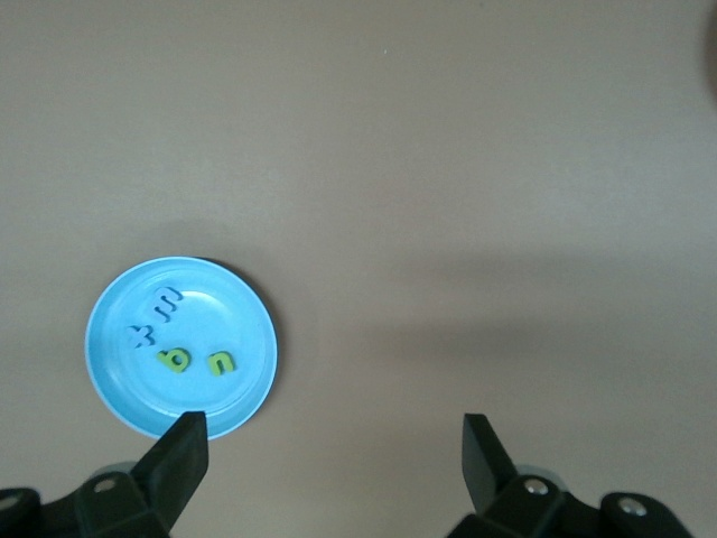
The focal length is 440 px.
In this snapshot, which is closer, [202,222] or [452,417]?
[202,222]

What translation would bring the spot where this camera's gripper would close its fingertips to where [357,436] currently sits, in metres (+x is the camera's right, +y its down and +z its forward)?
(0.006, 0.122, 0.326)

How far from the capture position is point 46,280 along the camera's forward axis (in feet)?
1.518

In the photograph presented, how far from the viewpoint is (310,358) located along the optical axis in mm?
479

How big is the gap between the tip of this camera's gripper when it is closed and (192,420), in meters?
0.053

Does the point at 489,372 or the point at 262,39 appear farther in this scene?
the point at 489,372

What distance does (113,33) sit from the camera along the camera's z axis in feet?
1.435

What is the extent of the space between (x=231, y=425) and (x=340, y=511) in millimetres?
166

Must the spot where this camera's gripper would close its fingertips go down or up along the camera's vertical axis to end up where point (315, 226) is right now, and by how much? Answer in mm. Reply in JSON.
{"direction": "up", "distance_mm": 112}

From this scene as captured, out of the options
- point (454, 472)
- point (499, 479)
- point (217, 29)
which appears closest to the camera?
point (499, 479)

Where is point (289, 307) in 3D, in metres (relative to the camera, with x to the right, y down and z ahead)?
(-0.079, 0.037, 0.472)

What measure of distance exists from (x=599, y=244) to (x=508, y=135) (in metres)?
0.157

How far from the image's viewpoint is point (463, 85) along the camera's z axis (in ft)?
1.481

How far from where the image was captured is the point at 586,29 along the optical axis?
0.448 m

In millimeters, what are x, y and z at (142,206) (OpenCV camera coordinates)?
(-232, -71, 457)

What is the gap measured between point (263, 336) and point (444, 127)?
293 mm

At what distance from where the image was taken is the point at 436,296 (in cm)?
47.4

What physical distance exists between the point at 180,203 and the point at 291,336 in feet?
0.605

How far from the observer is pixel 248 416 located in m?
0.456

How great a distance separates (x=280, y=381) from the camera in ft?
1.577

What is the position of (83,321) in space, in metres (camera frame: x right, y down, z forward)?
(-0.303, 0.051, 0.469)

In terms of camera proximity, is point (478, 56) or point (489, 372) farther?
point (489, 372)

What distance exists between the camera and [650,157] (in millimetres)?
464

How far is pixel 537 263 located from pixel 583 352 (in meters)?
0.115

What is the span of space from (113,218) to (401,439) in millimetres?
397

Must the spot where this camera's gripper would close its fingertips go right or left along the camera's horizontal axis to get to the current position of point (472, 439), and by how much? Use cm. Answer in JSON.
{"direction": "right", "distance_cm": 4.5}

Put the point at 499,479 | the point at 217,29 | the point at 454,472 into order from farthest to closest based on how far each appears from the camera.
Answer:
the point at 454,472, the point at 217,29, the point at 499,479
